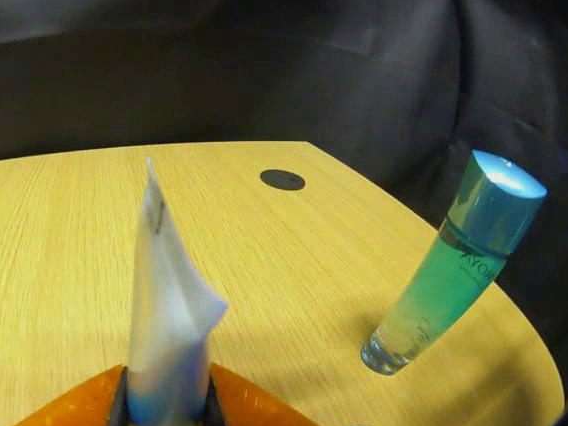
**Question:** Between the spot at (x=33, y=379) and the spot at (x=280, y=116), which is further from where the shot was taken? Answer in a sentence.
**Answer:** Between the spot at (x=280, y=116) and the spot at (x=33, y=379), the object deeper in the scene is the spot at (x=280, y=116).

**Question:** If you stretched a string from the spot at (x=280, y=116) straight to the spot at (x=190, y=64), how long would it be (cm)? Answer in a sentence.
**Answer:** Between the spot at (x=280, y=116) and the spot at (x=190, y=64), the distance is 16.6 centimetres.

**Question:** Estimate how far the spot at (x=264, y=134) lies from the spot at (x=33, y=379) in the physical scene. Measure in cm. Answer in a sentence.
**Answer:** distance from the spot at (x=33, y=379) to the spot at (x=264, y=134) is roughly 45.7 centimetres

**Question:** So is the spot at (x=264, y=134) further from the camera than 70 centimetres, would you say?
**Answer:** No.

